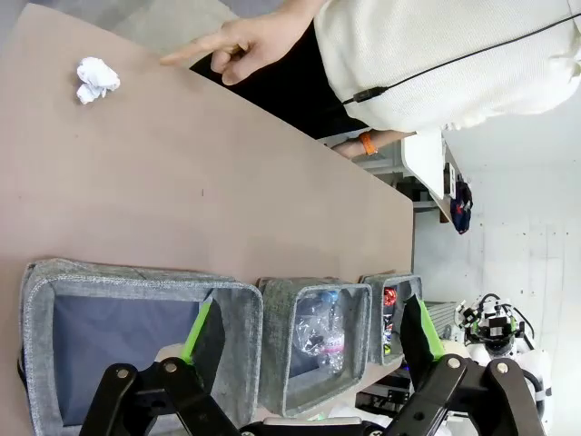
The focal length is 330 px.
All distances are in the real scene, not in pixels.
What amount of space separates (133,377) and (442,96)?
67.9cm

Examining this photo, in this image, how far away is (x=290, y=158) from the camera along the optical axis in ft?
2.295

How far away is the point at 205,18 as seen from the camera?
153.7cm

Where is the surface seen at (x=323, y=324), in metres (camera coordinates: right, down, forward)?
(0.068, 0.225, 0.711)

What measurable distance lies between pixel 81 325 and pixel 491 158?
3.807 meters

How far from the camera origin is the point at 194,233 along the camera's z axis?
47.7 centimetres

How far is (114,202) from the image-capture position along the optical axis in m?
0.362

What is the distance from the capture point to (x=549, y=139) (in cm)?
243.3

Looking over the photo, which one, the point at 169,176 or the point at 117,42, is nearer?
the point at 117,42

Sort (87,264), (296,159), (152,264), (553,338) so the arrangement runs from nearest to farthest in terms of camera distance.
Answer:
(87,264)
(152,264)
(296,159)
(553,338)

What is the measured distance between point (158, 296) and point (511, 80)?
715mm

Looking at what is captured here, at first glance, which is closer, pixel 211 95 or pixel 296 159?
pixel 211 95

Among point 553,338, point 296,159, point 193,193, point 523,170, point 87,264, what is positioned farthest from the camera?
point 523,170

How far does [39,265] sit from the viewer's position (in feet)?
0.868

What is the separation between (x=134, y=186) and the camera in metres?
0.386

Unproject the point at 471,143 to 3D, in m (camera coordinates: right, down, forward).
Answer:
(1.841, -0.822, 2.990)

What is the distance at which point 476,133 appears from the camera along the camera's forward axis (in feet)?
9.095

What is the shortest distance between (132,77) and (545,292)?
370.5 centimetres

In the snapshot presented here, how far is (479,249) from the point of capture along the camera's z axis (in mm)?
3102

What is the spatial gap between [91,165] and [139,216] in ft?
0.306

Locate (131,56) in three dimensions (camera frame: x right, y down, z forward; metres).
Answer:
(-0.215, -0.221, 0.360)

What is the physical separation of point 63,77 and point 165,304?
0.323 m
